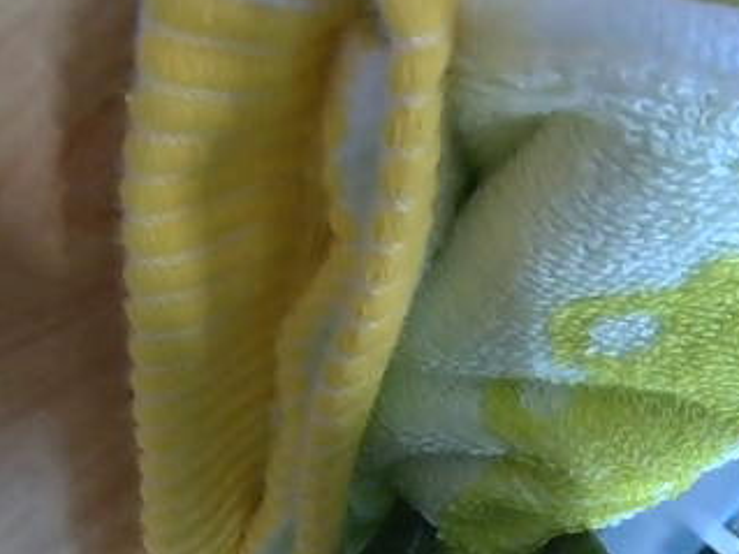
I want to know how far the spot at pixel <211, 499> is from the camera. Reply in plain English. The distance from the camera to the spot at pixel <211, 499> is 112 millimeters.
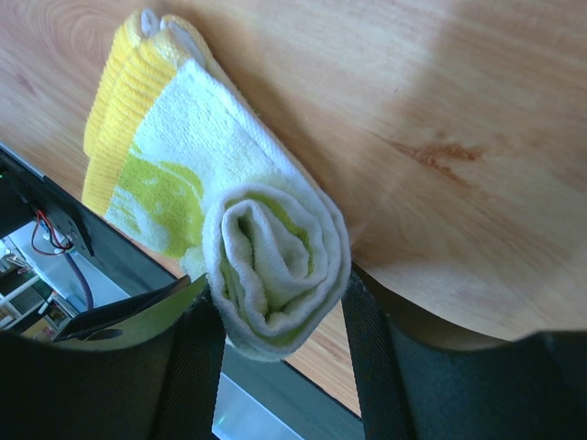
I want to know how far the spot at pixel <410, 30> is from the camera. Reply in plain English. The distance from the camera to the spot at pixel <410, 30> is 82 millimeters.
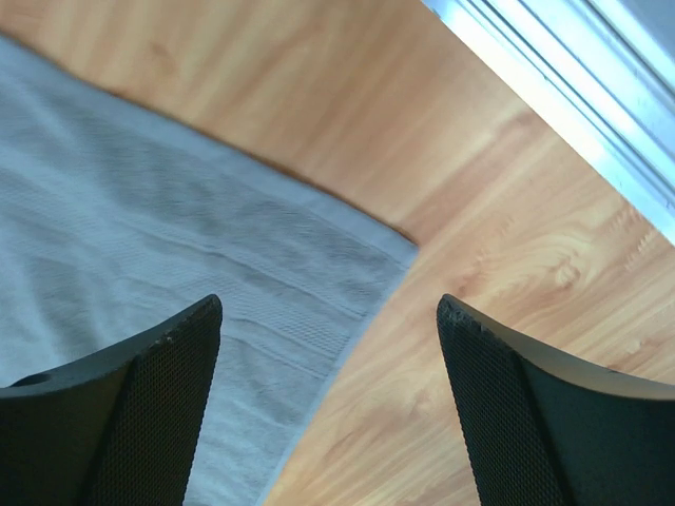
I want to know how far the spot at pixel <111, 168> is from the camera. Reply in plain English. The distance from the camera to the spot at pixel <111, 168> is 248 millimeters.
